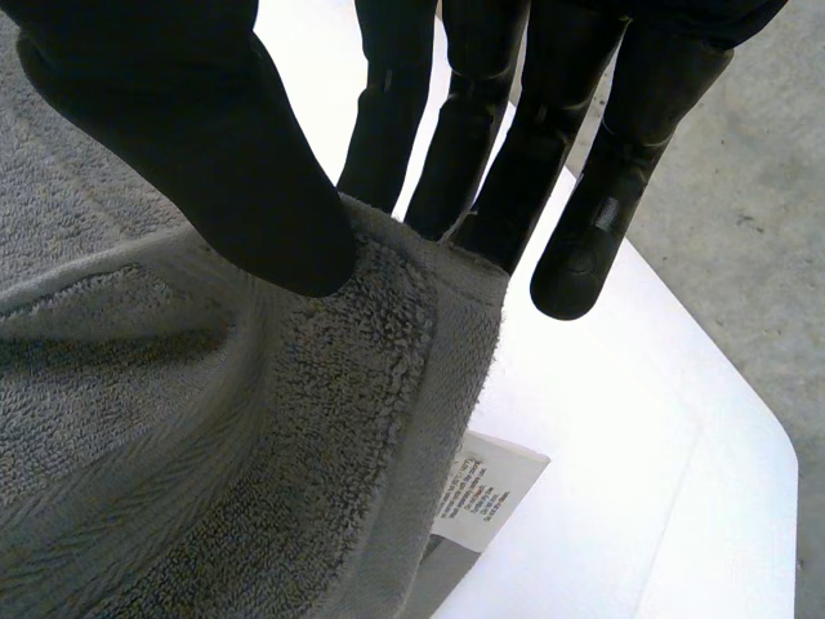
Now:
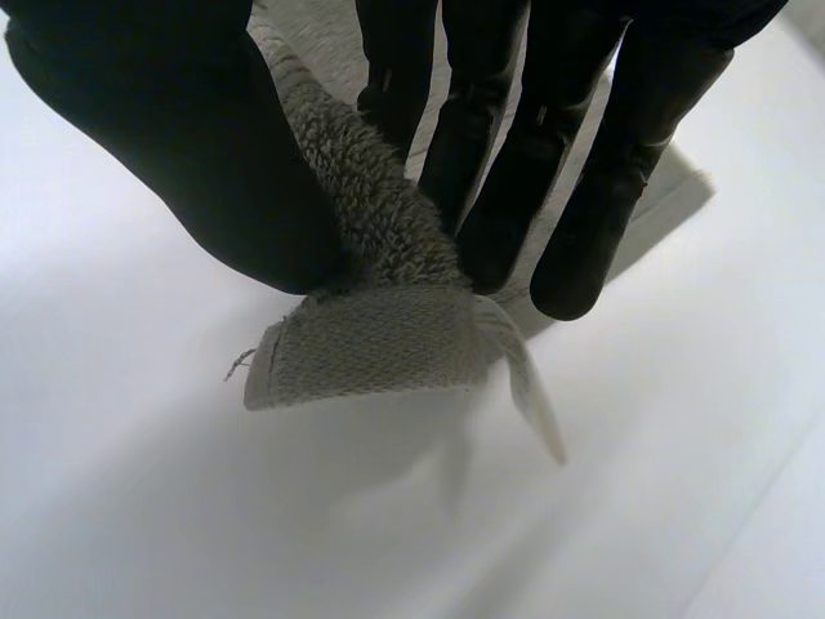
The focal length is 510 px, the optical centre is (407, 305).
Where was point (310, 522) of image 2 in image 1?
out of view
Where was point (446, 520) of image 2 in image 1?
out of view
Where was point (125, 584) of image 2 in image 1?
out of view
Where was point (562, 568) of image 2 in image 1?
out of view
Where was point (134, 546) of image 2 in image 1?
out of view
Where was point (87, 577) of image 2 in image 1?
out of view
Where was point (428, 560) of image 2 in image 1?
out of view
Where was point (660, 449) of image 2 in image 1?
out of view
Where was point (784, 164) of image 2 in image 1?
[595, 316]
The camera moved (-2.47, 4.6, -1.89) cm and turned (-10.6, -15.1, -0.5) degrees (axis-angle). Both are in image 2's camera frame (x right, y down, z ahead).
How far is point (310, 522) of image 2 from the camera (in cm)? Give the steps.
In image 1: out of view, so can't triangulate
Depth ≈ 21.2 cm
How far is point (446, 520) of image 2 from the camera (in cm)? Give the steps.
In image 1: out of view, so can't triangulate
Depth ≈ 22.4 cm
